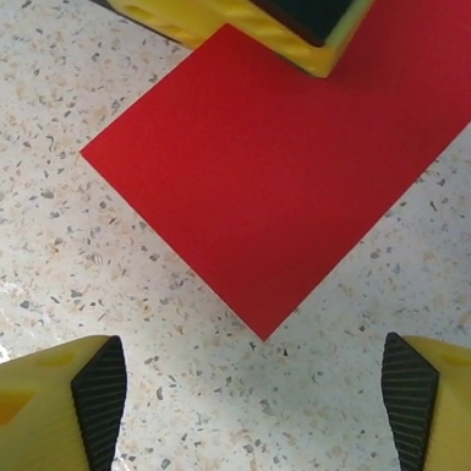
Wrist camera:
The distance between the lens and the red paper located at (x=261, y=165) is 169 mm.
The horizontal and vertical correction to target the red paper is 3 mm to the right and 3 mm up.
